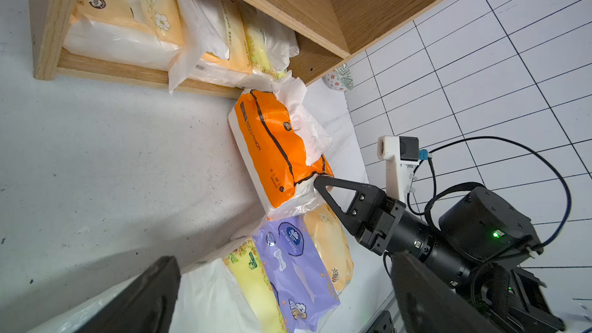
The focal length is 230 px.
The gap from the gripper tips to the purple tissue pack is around 20.5 cm.
